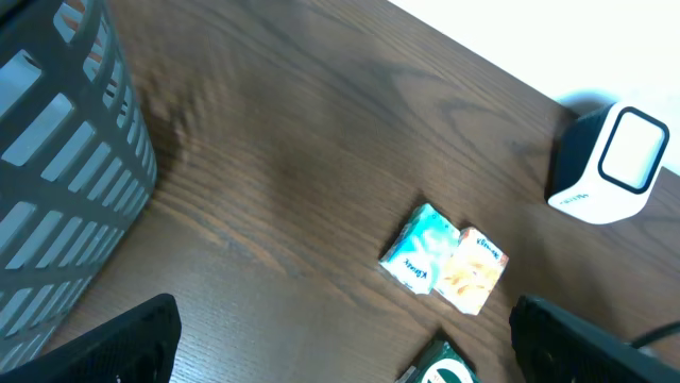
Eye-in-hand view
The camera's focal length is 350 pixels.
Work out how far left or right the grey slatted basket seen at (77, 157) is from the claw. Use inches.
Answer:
left: 5.7in
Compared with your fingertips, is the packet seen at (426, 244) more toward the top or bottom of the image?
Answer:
top
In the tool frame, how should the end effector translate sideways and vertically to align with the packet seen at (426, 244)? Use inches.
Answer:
right: 3.2in, down: 4.7in
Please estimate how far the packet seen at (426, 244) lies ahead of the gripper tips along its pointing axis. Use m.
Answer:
0.207m
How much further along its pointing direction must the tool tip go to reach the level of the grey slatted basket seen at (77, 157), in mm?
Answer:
104mm
